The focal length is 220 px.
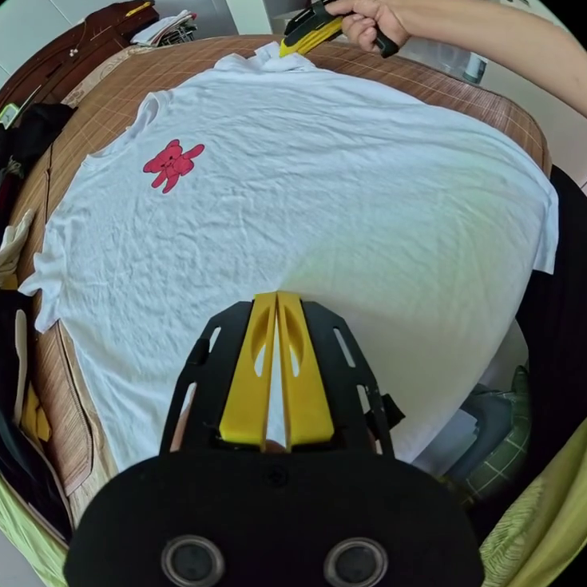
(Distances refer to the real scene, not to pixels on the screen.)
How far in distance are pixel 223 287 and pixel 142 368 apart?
0.112 m

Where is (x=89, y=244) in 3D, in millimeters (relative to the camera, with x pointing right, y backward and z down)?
(-301, -244, -76)

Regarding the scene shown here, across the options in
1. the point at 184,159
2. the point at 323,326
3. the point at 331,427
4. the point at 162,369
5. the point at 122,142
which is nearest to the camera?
the point at 331,427

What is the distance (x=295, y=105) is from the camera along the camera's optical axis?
26.4 cm

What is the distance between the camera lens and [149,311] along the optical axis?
0.193m

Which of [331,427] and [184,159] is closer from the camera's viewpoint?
[331,427]

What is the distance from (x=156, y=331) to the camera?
185 mm

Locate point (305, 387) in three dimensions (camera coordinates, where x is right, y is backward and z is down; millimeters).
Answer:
(4, -74, 32)

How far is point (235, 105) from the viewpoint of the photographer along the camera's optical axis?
0.941 feet

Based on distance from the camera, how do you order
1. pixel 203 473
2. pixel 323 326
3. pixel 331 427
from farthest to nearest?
pixel 323 326 → pixel 331 427 → pixel 203 473

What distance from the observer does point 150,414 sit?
0.512 ft

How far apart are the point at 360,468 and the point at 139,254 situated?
10.84 inches

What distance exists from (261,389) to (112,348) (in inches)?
8.60

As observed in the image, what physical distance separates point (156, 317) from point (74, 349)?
156 mm

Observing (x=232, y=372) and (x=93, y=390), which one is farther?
(x=93, y=390)

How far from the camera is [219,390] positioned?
0.227 ft

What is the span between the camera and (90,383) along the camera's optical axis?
0.179 meters

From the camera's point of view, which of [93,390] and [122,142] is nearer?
[93,390]

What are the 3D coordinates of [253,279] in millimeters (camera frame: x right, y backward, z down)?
(-34, -188, -12)

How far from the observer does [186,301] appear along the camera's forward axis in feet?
0.622

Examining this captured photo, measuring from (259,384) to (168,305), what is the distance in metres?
0.160

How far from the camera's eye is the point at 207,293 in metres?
0.189

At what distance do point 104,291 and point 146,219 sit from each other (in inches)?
4.08
